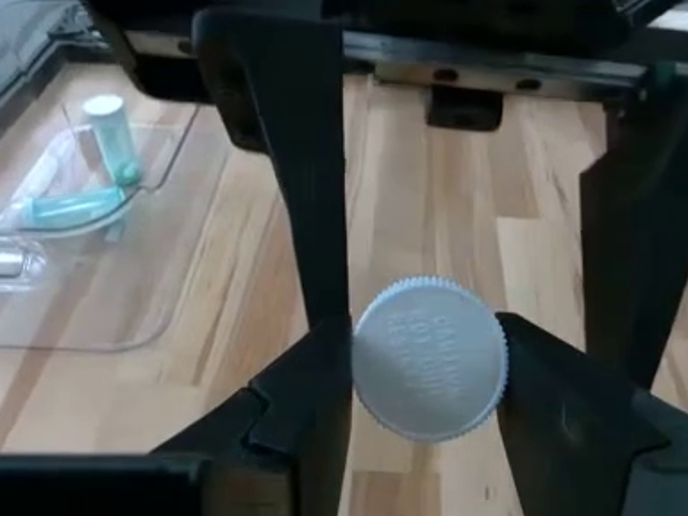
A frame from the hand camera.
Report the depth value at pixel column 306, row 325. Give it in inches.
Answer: Estimated at 14.1 inches.
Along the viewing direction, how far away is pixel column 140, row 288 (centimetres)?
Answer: Estimated at 38.2 centimetres.
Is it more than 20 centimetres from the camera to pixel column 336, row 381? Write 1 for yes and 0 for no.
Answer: 0
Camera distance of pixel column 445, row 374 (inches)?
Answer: 3.7 inches from the camera.
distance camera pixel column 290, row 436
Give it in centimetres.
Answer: About 6.4 centimetres.
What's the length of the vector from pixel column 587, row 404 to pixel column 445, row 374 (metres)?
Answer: Estimated: 0.028 metres.
